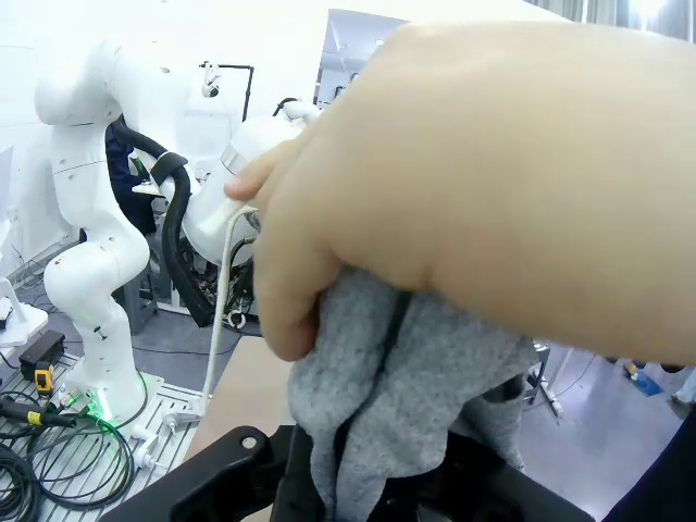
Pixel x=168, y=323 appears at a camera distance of 242.9 centimetres.
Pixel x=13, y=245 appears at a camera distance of 202.7 centimetres.
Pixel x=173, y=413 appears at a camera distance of 74.8 centimetres.
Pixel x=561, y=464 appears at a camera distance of 171.5 centimetres.
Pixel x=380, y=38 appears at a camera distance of 425.9 centimetres.
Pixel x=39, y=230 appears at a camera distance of 237.7 centimetres.
